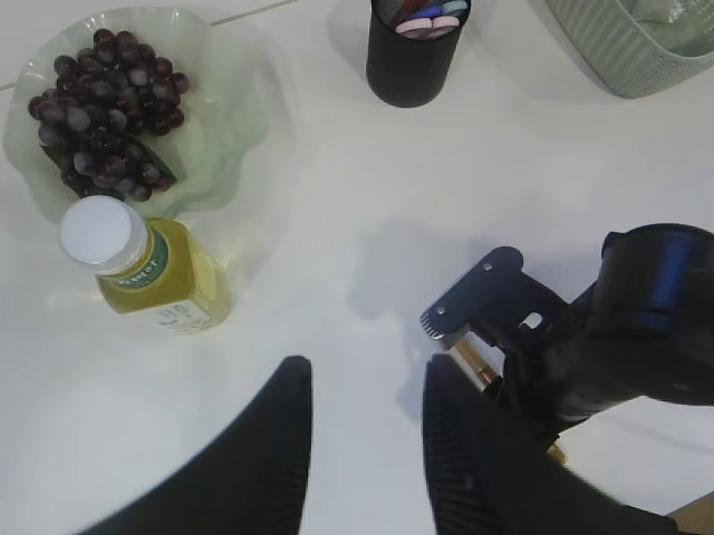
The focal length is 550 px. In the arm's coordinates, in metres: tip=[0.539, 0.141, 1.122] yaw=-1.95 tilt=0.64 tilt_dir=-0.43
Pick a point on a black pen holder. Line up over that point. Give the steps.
Black pen holder: pixel (415, 57)
Where the gripper would land: (344, 398)
Gap right in the picture ≈ 0.054 m
Gap up in the picture ≈ 0.272 m
Picture right, in the arm's axes = (cos(yaw), sin(yaw)) = (cos(-1.95), sin(-1.95)) = (-0.370, -0.929)
Picture up, in the arm's axes = (-sin(yaw), cos(yaw)) = (0.929, -0.370)
Move = gap right * picture right + gap up * picture up = 0.054 * (-0.370, -0.929) + 0.272 * (0.929, -0.370) = (0.233, -0.151) m
Target = tip + move = (0.539, 0.141) + (0.233, -0.151) = (0.772, -0.010) m
Distance to move = sqrt(0.233^2 + (-0.151)^2) = 0.278 m
Already lined up (within 0.02 m)? 0.278 >= 0.02, so no
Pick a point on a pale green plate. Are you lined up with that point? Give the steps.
Pale green plate: pixel (240, 134)
Where the gripper would land: (344, 398)
Gap right in the picture ≈ -0.099 m
Gap up in the picture ≈ 0.232 m
Picture right, in the arm's axes = (cos(yaw), sin(yaw)) = (cos(-1.95), sin(-1.95)) = (-0.370, -0.929)
Picture up, in the arm's axes = (-sin(yaw), cos(yaw)) = (0.929, -0.370)
Move = gap right * picture right + gap up * picture up = -0.099 * (-0.370, -0.929) + 0.232 * (0.929, -0.370) = (0.252, 0.006) m
Target = tip + move = (0.539, 0.141) + (0.252, 0.006) = (0.791, 0.147) m
Distance to move = sqrt(0.252^2 + 0.006^2) = 0.252 m
Lined up (within 0.02 m)? 0.252 >= 0.02, so no
